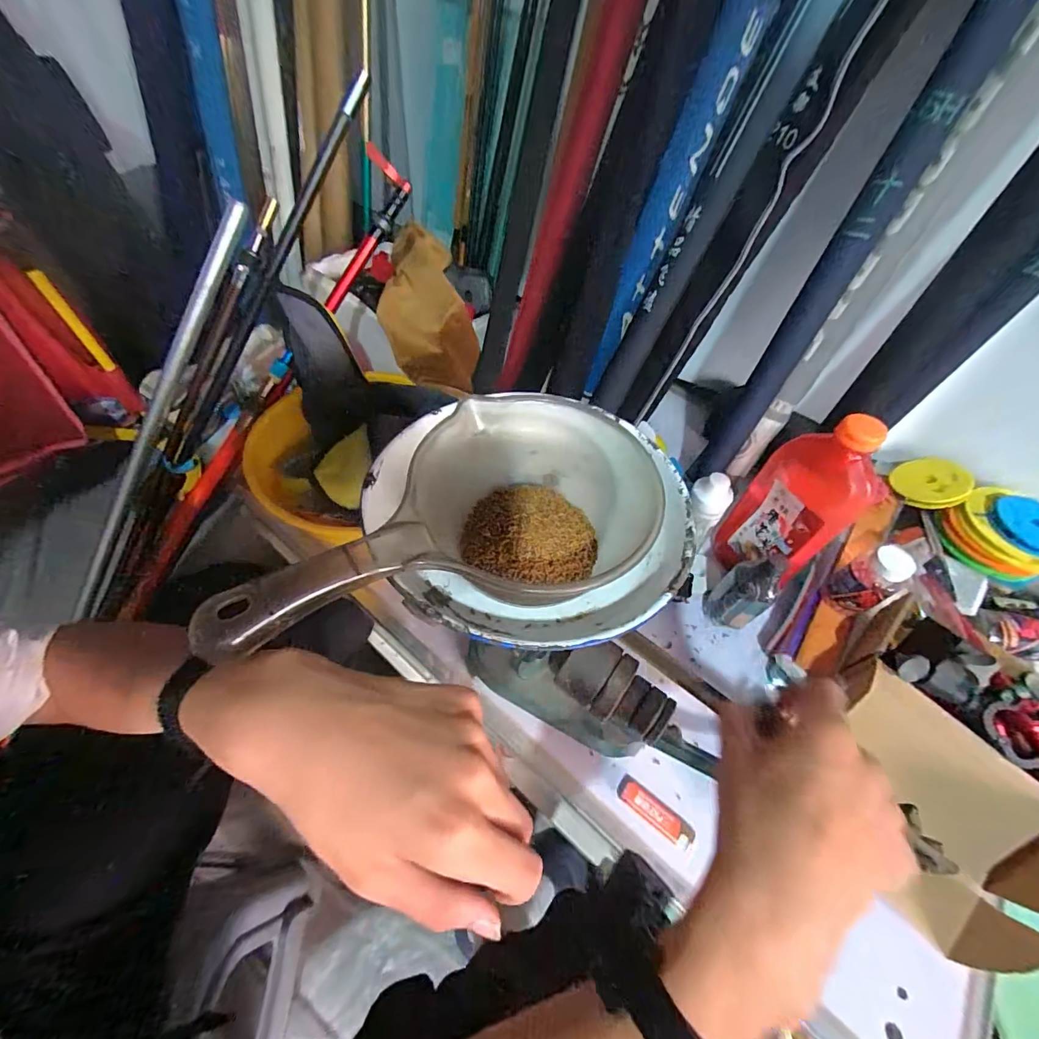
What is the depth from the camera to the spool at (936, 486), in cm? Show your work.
Opposite edges: (887, 483), (975, 483)
Real size across the view ≈ 13.0 cm
Apparent size = 975 - 887 = 88 px
Focal length ≈ 450 px
Distance from the camera = focal length * real size / apparent size = 450 * 13.0 / 88 = 66.5 cm
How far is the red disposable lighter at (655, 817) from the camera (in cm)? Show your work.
Opposite edges: (619, 783), (693, 844)
Real size across the view ≈ 9.8 cm
Apparent size = sqrt((693 - 619)^2 + (844 - 783)^2) = 96 px
Distance from the camera = focal length * real size / apparent size = 450 * 9.8 / 96 = 45.9 cm
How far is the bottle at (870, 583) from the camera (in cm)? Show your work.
Opposite edges: (829, 602), (912, 555)
Real size across the view ≈ 11.4 cm
Apparent size = sqrt((912 - 829)^2 + (602 - 555)^2) = 95 px
Distance from the camera = focal length * real size / apparent size = 450 * 11.4 / 95 = 54.0 cm
